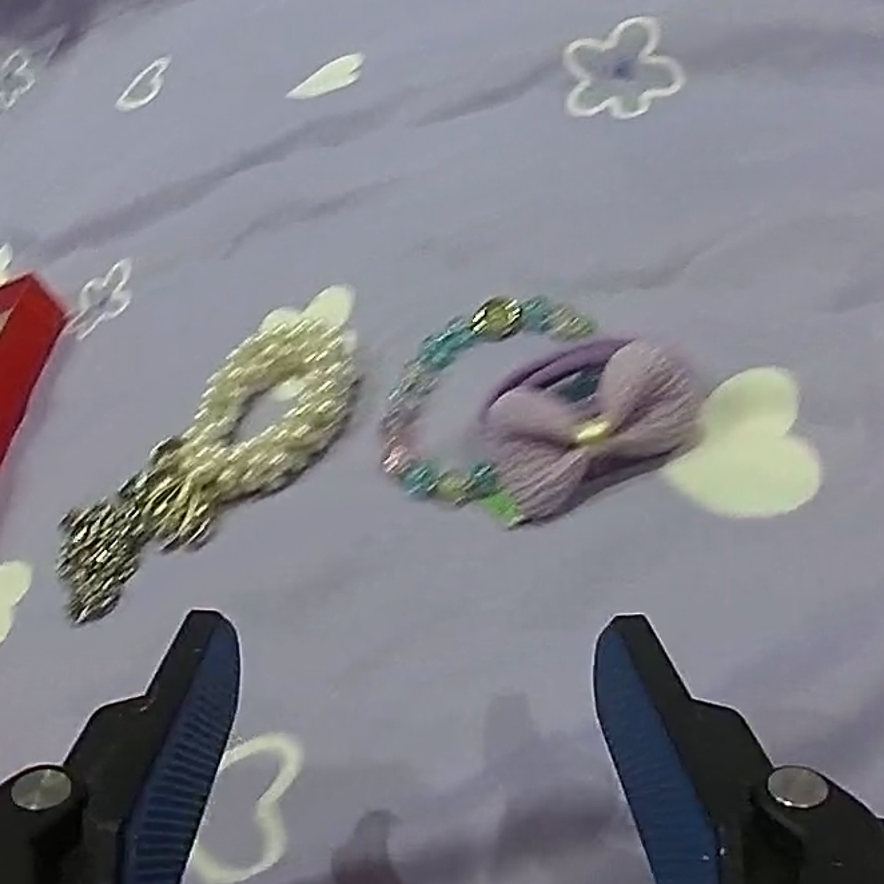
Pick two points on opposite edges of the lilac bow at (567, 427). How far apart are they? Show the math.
Physical span ≈ 4.9 cm
Opposite edges: (494, 467), (681, 367)
Apparent span = sqrt((681 - 494)^2 + (467 - 367)^2) = 212 px
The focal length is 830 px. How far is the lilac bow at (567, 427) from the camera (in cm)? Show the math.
Distance = focal length * physical span / apparent span = 830 * 4.9 / 212 = 19.2 cm
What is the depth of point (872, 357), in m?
0.176
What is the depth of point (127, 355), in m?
0.318
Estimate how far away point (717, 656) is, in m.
0.152
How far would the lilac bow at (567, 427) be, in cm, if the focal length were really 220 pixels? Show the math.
Distance = focal length * physical span / apparent span = 220 * 4.9 / 212 = 5.1 cm
